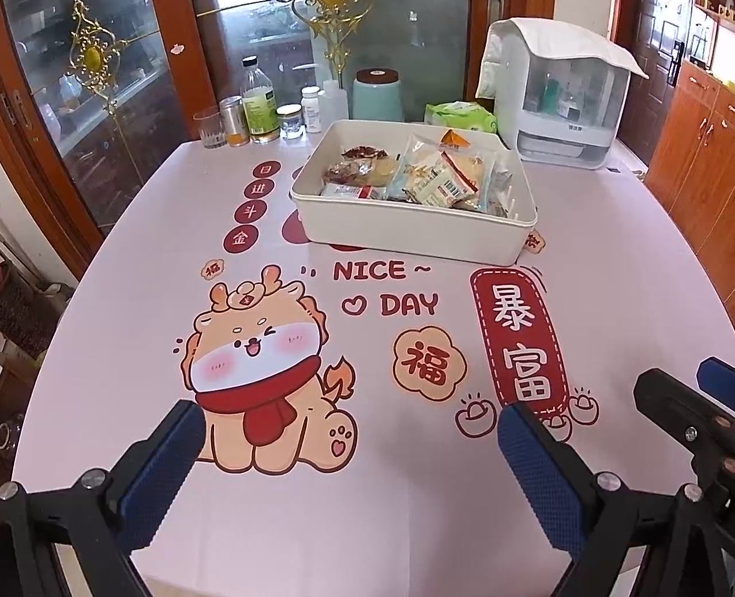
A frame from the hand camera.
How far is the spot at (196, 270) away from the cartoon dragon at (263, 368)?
I get 8.0 inches.
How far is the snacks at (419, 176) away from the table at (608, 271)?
I get 12.8 inches.
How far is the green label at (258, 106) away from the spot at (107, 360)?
I get 22.4 inches.
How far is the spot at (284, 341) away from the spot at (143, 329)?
I get 8.2 inches.
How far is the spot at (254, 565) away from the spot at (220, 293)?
I get 13.2 inches.
